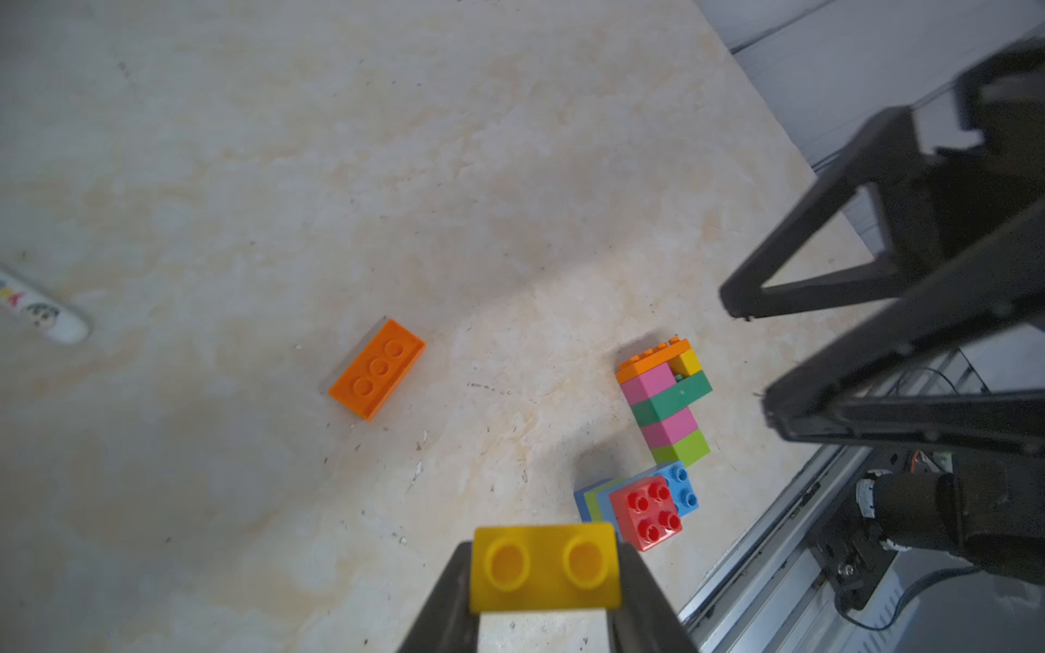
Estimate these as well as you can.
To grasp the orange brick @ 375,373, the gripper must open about 0.03 metres.
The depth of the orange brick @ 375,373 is 0.25 metres.
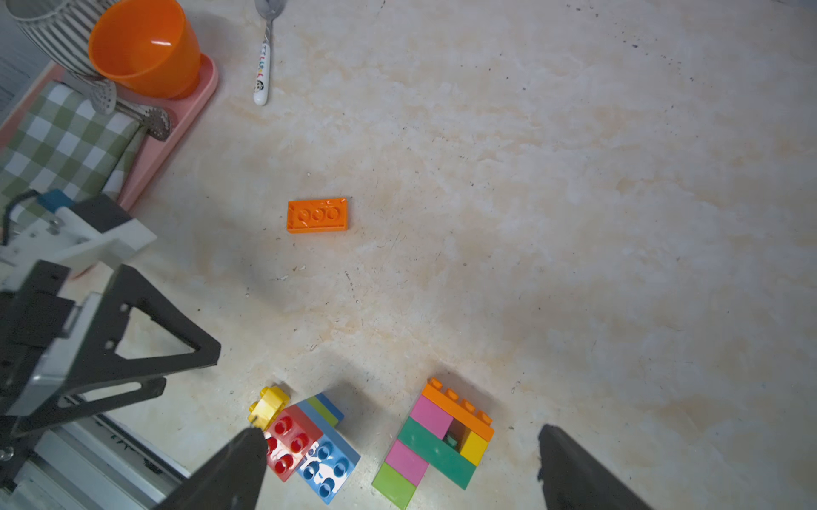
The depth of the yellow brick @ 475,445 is 0.22 metres.
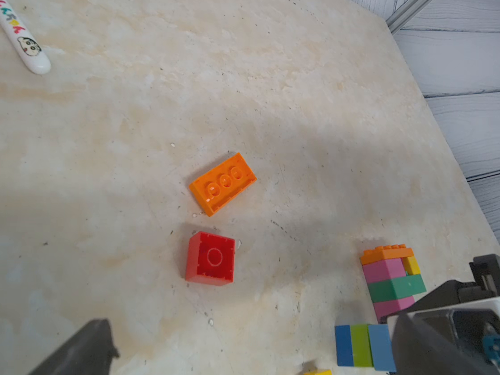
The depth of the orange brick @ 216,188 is 0.27 metres.
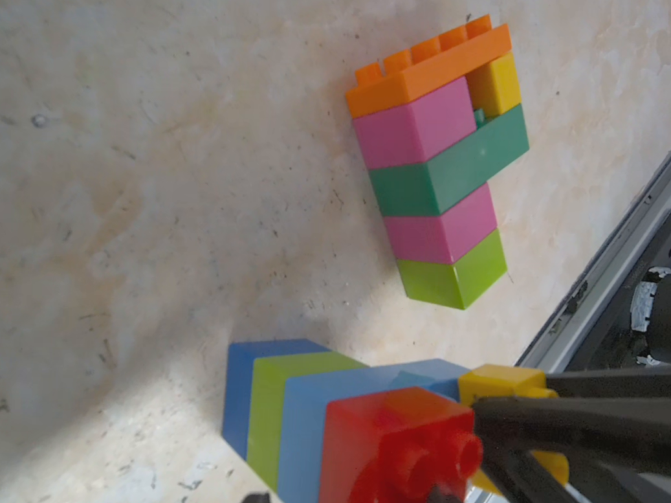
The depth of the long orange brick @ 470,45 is 0.15 metres.
